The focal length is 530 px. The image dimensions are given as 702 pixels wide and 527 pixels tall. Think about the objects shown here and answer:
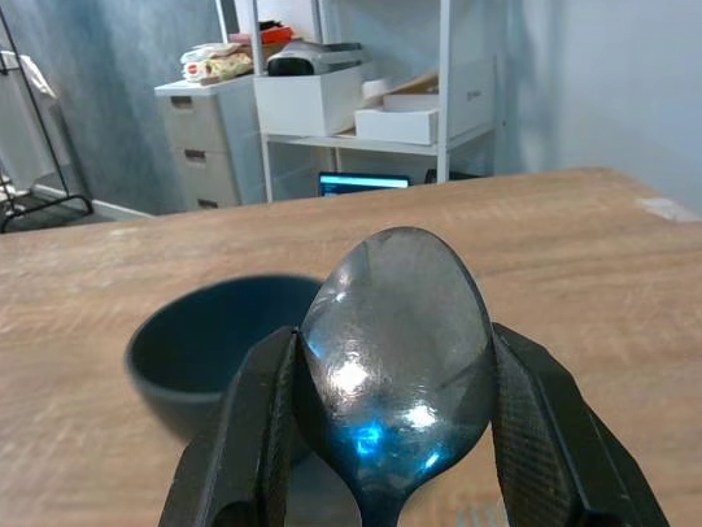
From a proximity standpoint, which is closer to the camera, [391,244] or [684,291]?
[391,244]

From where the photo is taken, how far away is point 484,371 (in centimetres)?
9.7

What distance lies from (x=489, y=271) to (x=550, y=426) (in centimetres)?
31.1

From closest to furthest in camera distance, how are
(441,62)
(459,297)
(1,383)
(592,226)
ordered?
(459,297) < (1,383) < (592,226) < (441,62)

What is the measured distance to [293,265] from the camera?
423mm

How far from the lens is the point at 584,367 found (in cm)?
27.0

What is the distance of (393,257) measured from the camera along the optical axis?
0.376ft

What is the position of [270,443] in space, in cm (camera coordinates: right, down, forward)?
(-1.1, 2.5, 7.3)

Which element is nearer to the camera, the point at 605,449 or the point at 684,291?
the point at 605,449

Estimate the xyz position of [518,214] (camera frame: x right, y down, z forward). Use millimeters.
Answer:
(146, -43, 465)

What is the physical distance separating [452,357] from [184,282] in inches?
14.04

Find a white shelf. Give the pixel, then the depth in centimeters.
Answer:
[405, 148], 106.2 centimeters

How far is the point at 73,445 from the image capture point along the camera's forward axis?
25.8 cm

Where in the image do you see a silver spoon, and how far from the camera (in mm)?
(397,342), 99 mm

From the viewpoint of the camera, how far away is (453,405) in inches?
3.57

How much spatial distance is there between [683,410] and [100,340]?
1.108ft

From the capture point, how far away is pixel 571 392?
0.261 ft

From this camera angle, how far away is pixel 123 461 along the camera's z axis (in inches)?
9.60

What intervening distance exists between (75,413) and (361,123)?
93.6 cm
